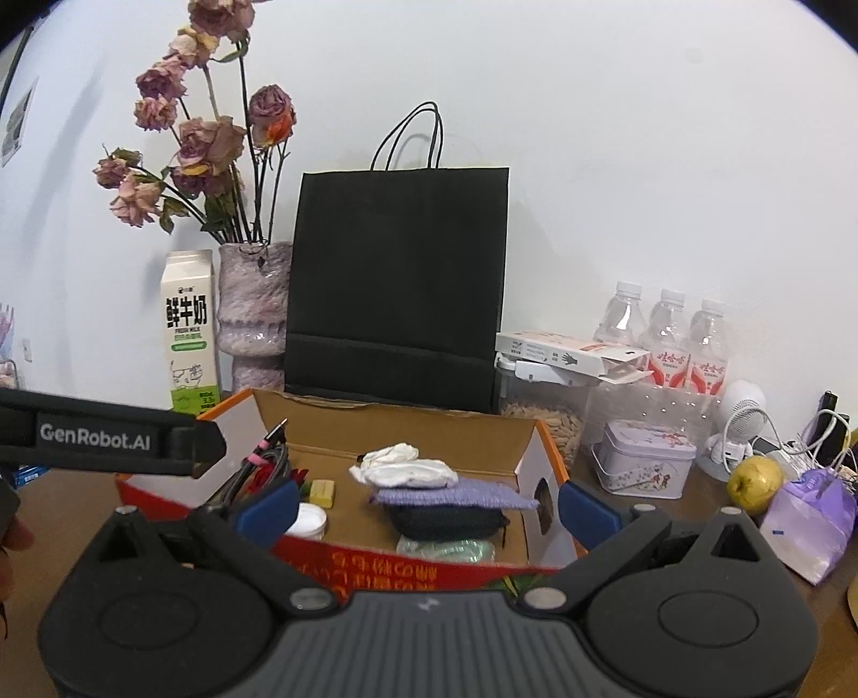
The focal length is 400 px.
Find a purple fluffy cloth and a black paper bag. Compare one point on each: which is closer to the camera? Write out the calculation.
Purple fluffy cloth: at (469, 493), depth ≈ 24.0 cm
Black paper bag: at (400, 255), depth ≈ 41.2 cm
Compare the depths: 24.0 < 41.2
Closer to the camera: purple fluffy cloth
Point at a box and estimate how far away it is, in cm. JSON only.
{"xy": [189, 272], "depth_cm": 44.3}
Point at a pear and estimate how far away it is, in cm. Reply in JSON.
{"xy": [755, 481], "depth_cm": 31.3}
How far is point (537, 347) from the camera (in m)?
0.40
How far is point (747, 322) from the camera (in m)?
0.42
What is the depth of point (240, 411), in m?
0.40
